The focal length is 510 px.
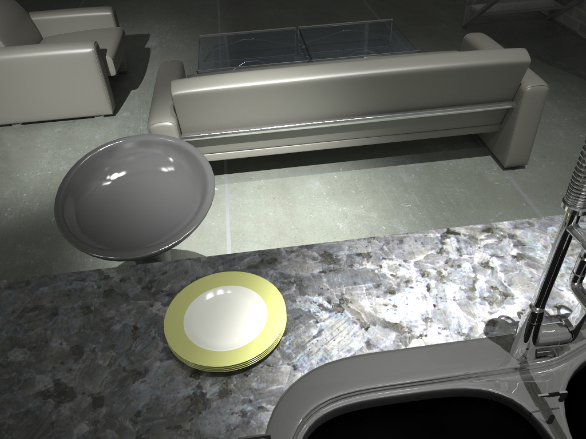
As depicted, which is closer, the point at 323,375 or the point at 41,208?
the point at 323,375

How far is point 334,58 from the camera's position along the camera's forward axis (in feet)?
12.2

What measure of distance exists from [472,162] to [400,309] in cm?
236

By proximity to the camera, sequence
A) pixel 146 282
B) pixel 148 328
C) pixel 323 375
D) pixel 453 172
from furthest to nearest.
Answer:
pixel 453 172 > pixel 146 282 > pixel 148 328 > pixel 323 375

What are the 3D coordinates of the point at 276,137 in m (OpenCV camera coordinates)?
(-0.09, -0.45, 2.75)

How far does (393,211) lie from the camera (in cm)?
272

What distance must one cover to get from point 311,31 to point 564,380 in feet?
12.6

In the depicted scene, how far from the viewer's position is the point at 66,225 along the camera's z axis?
4.57ft

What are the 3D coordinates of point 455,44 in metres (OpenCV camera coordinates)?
(1.45, -1.57, 4.54)

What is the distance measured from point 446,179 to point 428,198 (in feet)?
0.71

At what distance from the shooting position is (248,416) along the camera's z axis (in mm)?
781

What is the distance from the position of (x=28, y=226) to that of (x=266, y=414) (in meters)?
2.43

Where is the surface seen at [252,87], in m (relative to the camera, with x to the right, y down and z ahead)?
(-0.19, -0.63, 2.44)

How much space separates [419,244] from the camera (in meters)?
1.07

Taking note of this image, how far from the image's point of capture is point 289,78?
2.45 metres

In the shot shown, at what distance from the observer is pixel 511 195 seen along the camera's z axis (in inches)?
110

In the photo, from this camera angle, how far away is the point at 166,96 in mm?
2696

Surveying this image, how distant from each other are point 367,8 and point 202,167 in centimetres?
460

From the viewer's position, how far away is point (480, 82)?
8.58 feet

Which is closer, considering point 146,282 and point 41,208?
point 146,282

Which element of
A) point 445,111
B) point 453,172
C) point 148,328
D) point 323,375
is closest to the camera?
point 323,375

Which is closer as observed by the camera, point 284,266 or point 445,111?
point 284,266

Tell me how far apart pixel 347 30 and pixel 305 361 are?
12.5 ft
